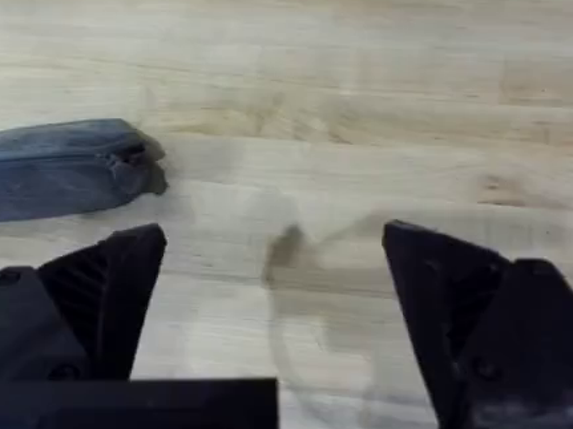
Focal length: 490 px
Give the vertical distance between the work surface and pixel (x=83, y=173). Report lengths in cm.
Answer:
6.2 centimeters
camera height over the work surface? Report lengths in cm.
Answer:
44.5 centimeters
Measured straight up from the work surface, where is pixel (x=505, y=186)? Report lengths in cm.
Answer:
0.0 centimeters
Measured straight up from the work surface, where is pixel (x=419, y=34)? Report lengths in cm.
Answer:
0.0 centimeters
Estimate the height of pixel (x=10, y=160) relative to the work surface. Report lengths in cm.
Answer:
8.4 centimeters
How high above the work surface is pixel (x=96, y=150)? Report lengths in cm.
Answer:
7.2 centimeters
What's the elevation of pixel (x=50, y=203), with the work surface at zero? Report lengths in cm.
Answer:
3.5 centimeters
